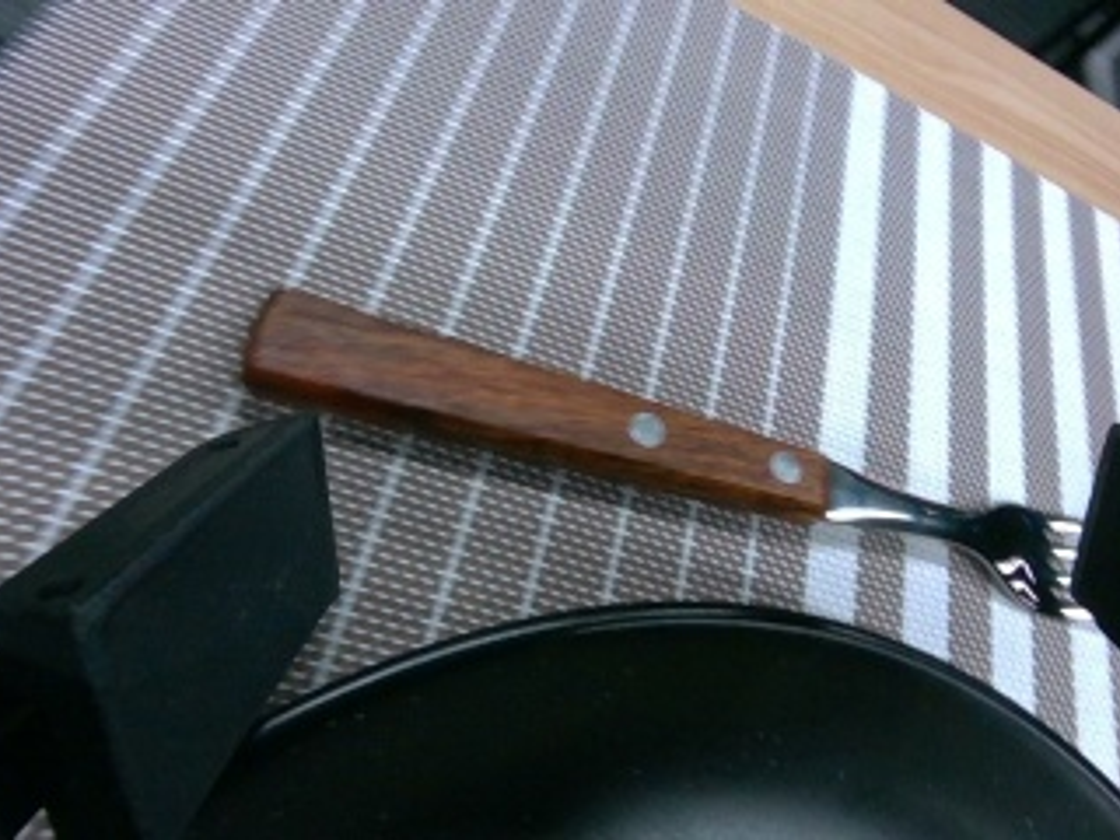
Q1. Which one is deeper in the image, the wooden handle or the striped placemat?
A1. The striped placemat

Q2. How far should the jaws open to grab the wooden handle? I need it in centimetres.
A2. About 1.4 cm

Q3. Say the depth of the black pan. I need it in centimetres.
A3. About 8.5 cm

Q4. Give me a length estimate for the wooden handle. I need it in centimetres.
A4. About 9.8 cm

